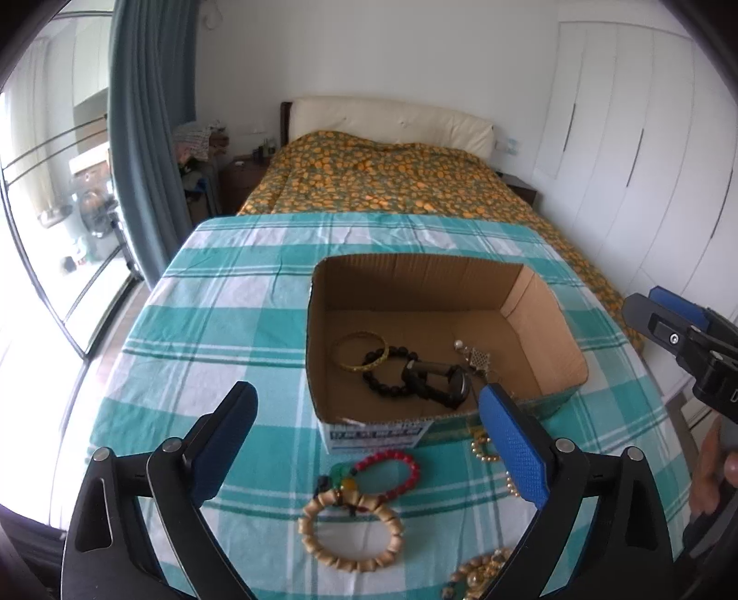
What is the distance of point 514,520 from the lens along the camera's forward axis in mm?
196

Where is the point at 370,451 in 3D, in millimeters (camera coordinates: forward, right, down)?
(250, 4, 140)

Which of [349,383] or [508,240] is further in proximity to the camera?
[508,240]

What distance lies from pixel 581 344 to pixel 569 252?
114.0cm

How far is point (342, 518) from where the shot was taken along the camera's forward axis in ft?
0.667

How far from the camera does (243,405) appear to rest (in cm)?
9.6

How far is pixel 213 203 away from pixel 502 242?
2.130 meters

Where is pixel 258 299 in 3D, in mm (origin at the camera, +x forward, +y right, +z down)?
(402, -160, -9)

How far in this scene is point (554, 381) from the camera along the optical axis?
290 millimetres

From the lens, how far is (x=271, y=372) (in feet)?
1.034

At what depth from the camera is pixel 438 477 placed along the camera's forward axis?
9.34 inches

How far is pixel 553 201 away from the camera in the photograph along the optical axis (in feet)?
6.843

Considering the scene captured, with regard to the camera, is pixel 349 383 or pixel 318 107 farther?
pixel 318 107

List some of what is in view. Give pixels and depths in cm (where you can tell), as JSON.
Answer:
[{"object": "red bead bracelet", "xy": [399, 469]}, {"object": "wooden bead bracelet", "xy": [351, 531]}, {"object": "orange-patterned quilt", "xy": [392, 185], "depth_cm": 161.2}, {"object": "gold bangle", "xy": [360, 351]}, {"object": "open cardboard box", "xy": [415, 282], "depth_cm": 36.7}, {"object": "teal checked tablecloth", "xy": [208, 323], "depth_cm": 35.7}]

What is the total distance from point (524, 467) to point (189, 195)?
7.133 ft

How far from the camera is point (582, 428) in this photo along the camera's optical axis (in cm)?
26.8

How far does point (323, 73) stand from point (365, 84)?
0.342m

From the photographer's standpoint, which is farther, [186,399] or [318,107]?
[318,107]
